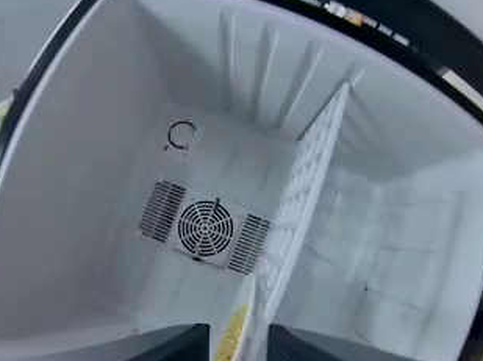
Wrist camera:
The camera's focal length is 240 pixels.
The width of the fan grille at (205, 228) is eight centimetres.
